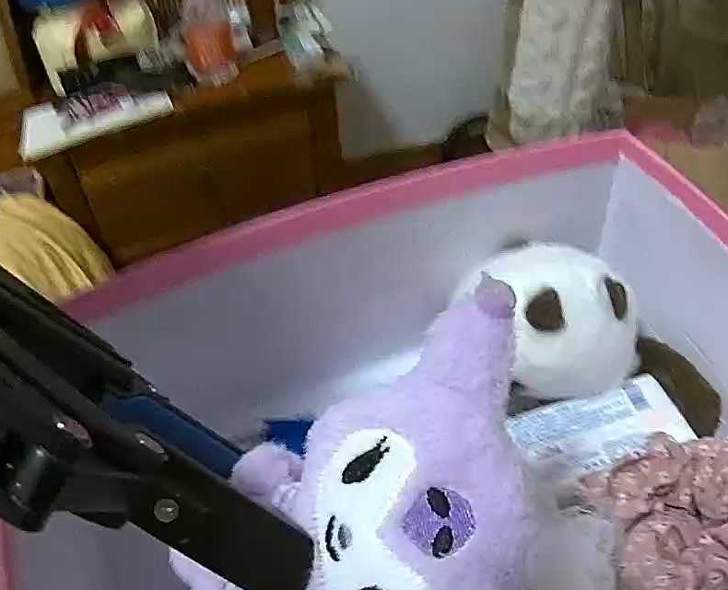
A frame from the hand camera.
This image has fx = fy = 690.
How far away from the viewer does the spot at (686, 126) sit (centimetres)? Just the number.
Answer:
91.9
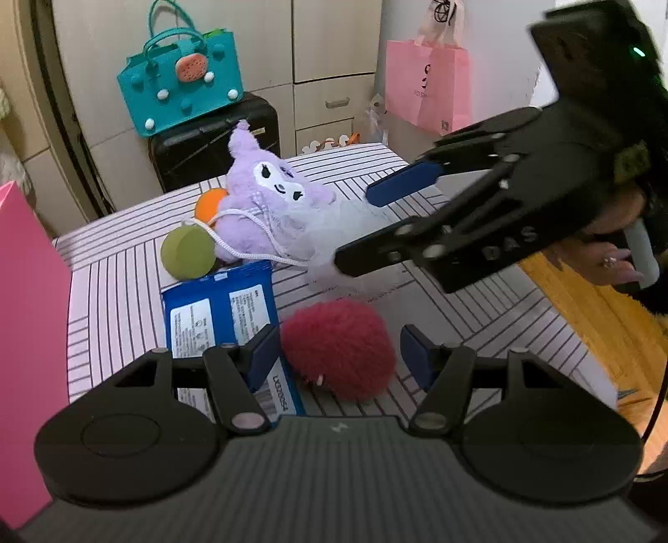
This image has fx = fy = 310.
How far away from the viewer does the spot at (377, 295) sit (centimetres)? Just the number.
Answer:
21.4
